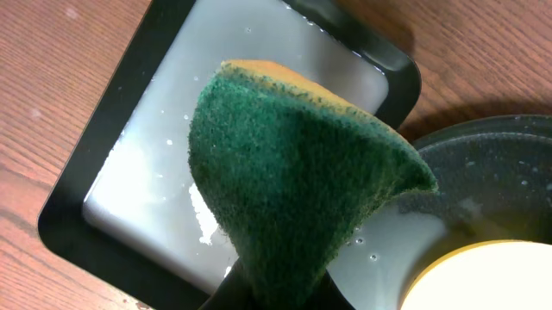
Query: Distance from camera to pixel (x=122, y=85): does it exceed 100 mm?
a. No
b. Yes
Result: b. Yes
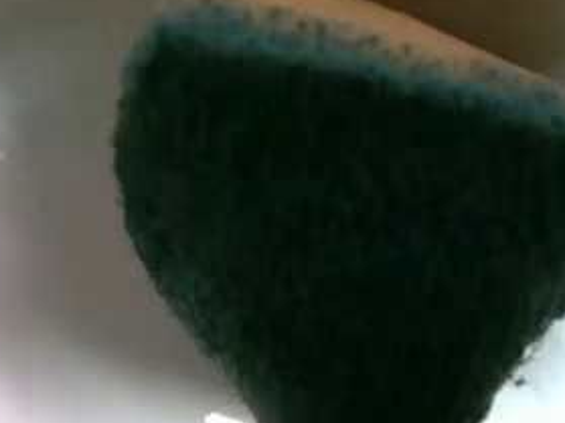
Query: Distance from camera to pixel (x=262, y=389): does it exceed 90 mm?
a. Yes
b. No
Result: b. No
